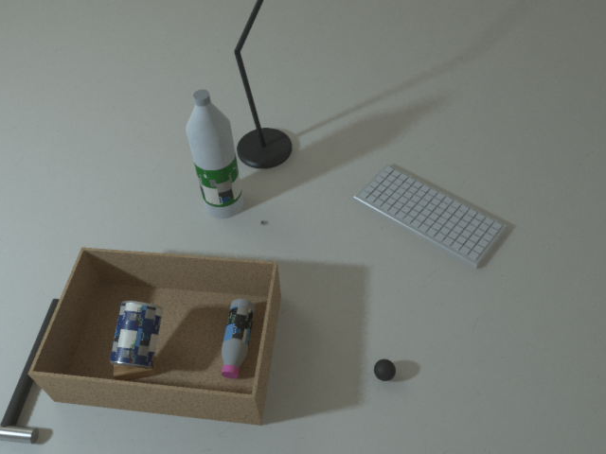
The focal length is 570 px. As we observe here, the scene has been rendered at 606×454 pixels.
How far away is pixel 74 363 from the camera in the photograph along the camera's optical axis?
106.0 centimetres

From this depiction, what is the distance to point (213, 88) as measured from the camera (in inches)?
61.37

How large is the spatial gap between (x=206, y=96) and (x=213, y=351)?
473 mm

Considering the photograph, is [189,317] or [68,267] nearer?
[189,317]

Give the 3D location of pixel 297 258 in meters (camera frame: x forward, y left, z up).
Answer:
(1.198, 0.011, -0.066)

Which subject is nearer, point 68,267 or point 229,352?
point 229,352

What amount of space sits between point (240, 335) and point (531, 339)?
53.0cm

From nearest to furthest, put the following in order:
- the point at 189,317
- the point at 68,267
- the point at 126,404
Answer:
the point at 126,404 < the point at 189,317 < the point at 68,267

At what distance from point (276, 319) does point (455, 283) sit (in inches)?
14.32

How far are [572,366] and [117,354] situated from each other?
792 millimetres

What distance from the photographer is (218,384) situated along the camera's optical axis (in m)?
1.028

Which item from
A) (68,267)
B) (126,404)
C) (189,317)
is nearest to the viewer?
(126,404)

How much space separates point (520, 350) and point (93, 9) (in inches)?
63.70

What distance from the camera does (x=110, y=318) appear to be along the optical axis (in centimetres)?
111.8

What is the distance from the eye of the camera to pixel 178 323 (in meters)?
1.108

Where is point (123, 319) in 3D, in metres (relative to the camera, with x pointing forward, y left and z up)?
(0.980, 0.311, -0.160)

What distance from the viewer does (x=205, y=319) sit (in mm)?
1111

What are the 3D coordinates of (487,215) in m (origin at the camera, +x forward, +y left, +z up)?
(1.239, -0.389, 0.025)

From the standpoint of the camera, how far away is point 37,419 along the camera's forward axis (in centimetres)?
99.8

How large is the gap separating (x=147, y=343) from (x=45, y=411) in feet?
0.766

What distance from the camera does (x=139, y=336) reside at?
971 millimetres

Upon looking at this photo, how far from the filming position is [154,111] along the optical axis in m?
1.509
